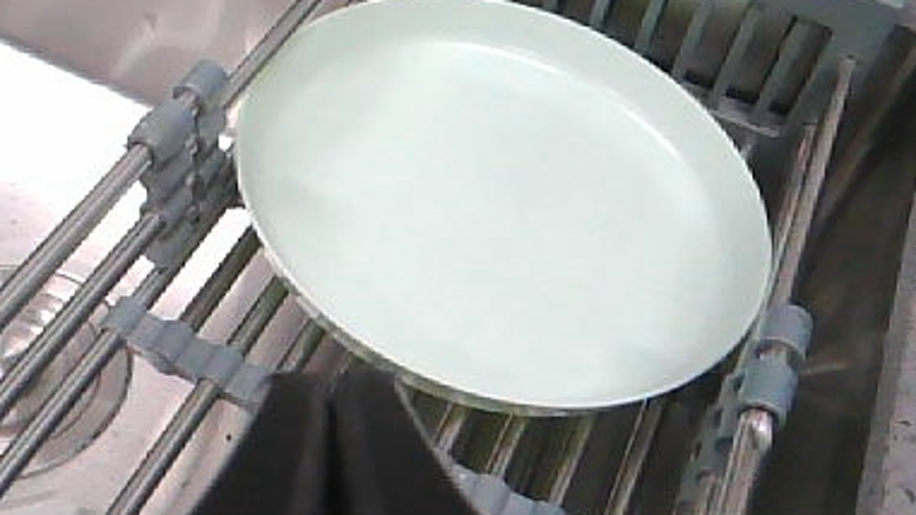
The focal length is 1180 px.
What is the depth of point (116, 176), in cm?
33.3
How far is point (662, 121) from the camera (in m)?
0.397
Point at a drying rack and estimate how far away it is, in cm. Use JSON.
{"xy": [51, 347], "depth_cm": 30.8}
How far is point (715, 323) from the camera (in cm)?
33.8
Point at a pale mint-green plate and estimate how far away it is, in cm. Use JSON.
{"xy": [503, 198], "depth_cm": 38.6}
